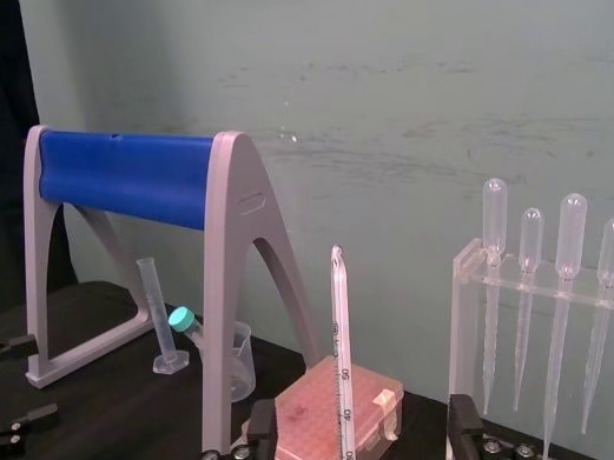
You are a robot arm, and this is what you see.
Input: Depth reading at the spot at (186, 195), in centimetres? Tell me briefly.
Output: 36.2 cm.
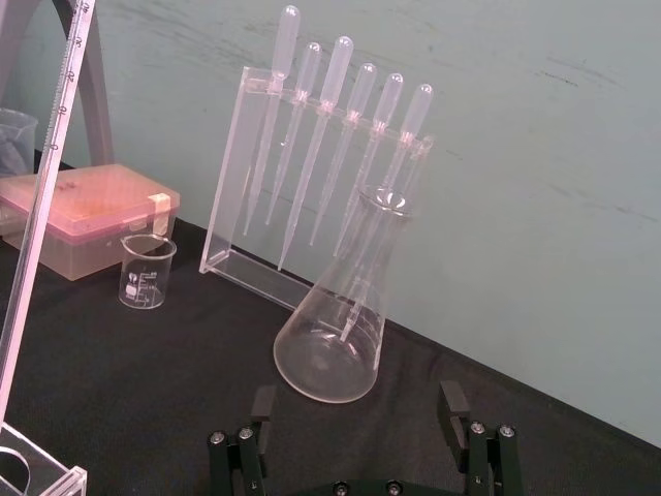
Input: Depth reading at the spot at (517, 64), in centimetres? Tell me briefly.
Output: 52.6 cm.
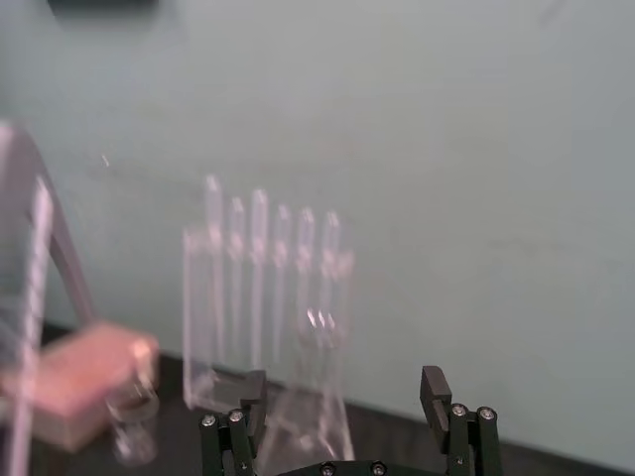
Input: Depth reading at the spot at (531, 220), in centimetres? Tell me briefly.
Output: 57.3 cm.
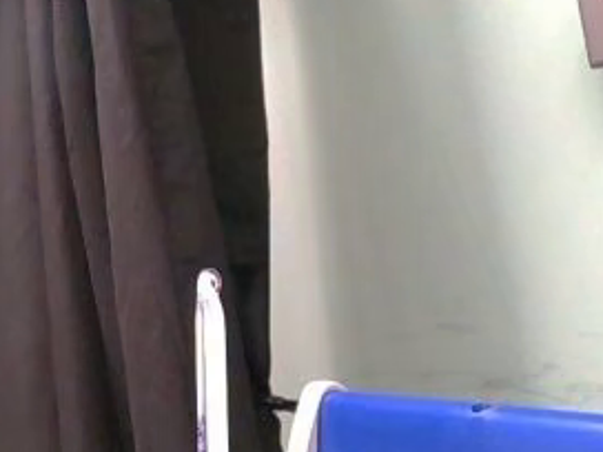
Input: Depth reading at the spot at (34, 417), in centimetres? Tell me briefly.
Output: 104.6 cm.
